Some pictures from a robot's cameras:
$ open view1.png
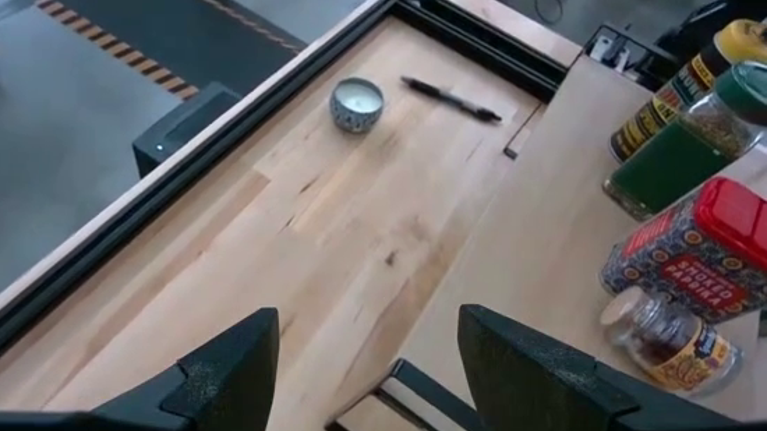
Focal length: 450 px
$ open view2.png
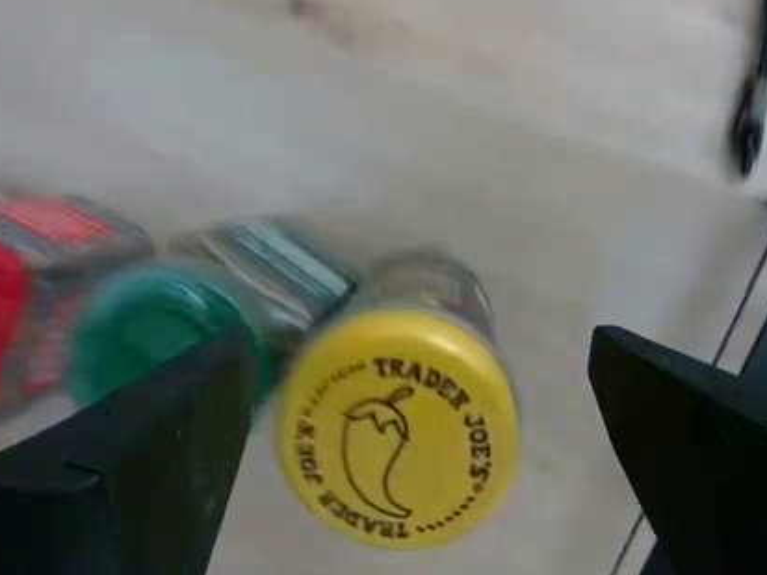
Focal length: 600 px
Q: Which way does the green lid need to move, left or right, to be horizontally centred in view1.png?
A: left
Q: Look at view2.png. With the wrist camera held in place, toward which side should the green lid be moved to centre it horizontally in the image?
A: right
